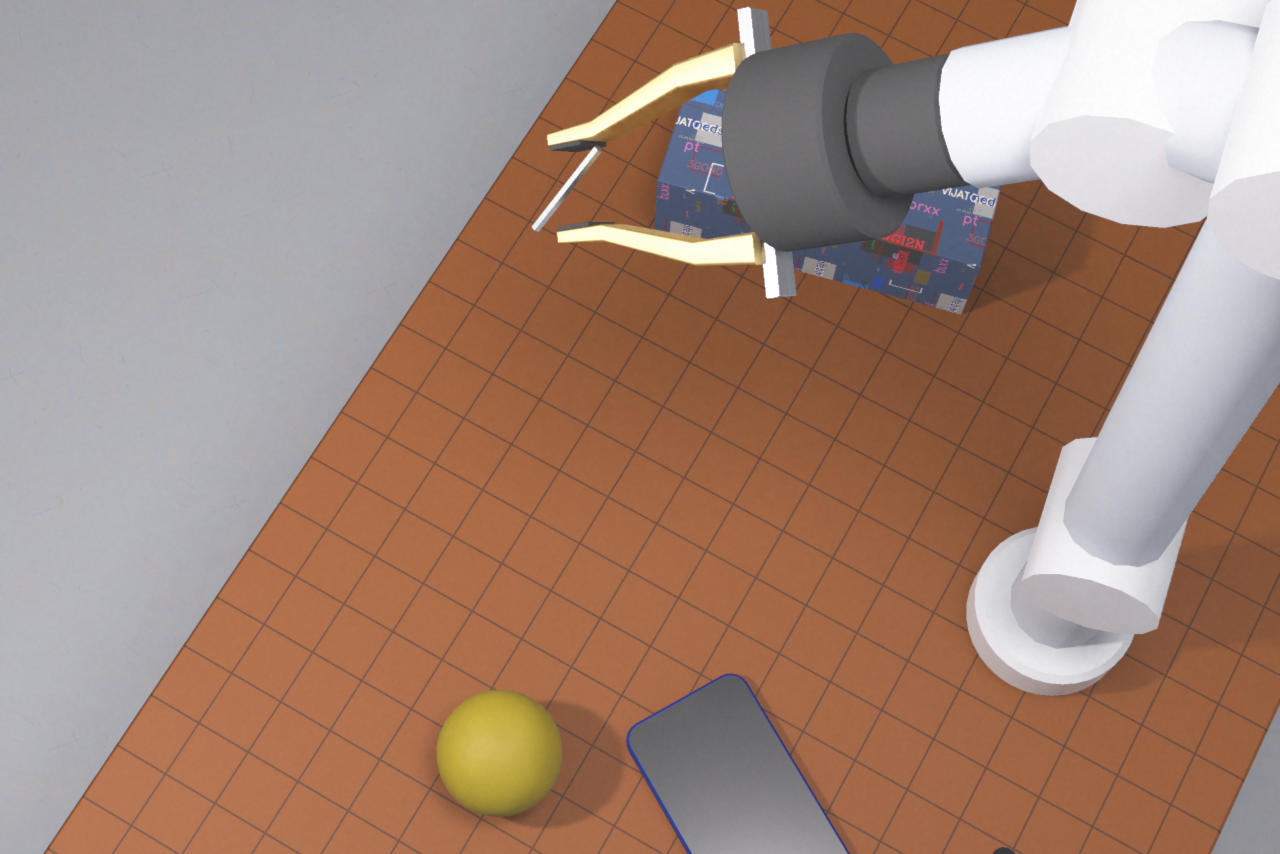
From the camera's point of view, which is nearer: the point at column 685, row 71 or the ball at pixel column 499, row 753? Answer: The point at column 685, row 71.
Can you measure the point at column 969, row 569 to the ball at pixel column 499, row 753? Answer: 29.5 centimetres.
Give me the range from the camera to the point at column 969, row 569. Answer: 114.3 centimetres.
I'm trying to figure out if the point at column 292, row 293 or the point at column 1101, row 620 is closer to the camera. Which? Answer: The point at column 1101, row 620.
